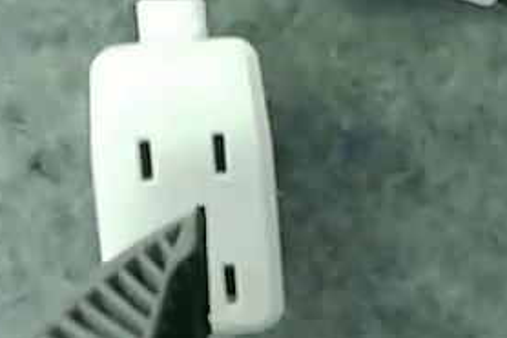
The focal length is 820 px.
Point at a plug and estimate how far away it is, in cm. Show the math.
Location: (181, 139)
Edge pixels: (94, 174), (272, 160)
Size in pixels = √((272 − 94)² + (174 − 160)²) = 179 px
Physical size ≈ 2.9 cm
Depth = focal length × physical size / size in pixels = 820 × 2.9 / 179 = 13.3 cm
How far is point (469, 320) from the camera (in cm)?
16.5
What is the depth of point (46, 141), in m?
0.159
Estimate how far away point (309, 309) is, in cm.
16.1
